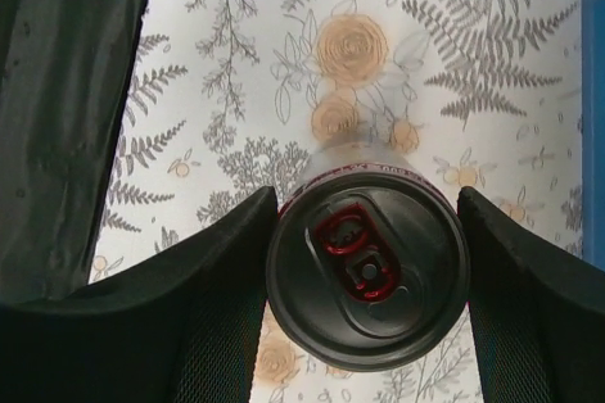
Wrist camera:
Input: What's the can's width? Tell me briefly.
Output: About 5.1 cm.
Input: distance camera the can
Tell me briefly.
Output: It's 12.4 cm away.
